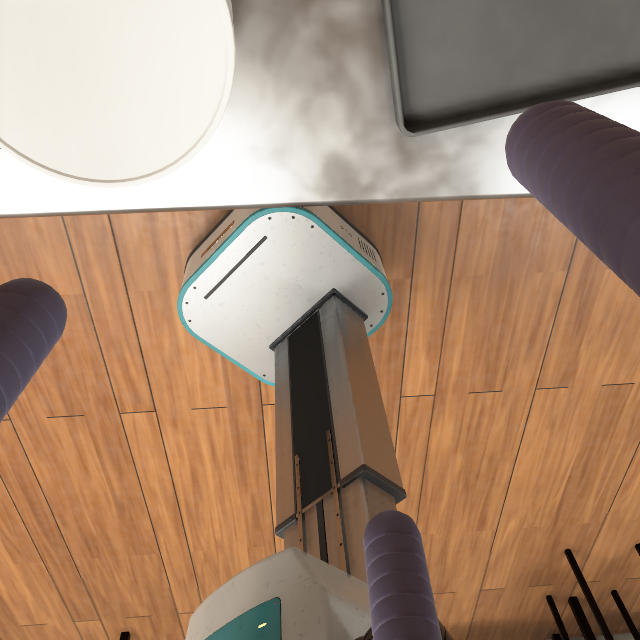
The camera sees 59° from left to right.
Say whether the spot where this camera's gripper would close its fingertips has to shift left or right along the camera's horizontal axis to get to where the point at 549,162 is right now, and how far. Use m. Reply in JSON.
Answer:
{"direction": "right", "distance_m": 0.037}

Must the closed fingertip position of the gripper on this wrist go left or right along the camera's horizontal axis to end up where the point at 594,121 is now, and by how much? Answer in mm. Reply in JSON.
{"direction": "right", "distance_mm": 43}

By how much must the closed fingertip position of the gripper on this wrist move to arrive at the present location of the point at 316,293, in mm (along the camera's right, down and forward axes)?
(-9, -78, 1402)

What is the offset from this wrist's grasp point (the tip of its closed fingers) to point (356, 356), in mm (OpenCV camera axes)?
(88, 82, 1224)

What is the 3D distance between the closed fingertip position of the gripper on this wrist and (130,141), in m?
0.39

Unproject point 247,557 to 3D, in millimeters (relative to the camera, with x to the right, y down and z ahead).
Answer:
(-338, 1108, 2654)

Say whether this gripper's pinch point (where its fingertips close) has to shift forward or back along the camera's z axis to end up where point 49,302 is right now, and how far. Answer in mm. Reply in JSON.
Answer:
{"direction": "back", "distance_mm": 19}

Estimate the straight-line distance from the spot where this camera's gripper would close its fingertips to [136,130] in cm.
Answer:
38.7

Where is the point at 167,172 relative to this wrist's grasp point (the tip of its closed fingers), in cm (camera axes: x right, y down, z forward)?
(-12.9, -13.0, 34.0)

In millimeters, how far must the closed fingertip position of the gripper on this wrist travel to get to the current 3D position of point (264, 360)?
1533

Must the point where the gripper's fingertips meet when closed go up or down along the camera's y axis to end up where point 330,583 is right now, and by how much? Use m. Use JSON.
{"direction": "down", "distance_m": 0.336}

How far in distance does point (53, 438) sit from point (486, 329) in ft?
5.38

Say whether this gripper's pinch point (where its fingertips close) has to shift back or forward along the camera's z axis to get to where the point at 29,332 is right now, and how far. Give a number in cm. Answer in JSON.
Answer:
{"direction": "back", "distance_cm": 2.8}

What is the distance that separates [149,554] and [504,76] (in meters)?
2.57

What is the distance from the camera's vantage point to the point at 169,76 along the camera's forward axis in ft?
1.44

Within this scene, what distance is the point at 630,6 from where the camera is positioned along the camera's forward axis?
584 millimetres

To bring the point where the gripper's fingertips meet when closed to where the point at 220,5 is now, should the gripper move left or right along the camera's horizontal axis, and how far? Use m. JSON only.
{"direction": "left", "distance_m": 0.072}

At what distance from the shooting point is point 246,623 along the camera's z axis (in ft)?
2.39

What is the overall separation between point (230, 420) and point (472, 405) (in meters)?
0.93

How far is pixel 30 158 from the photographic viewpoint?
46.7 cm
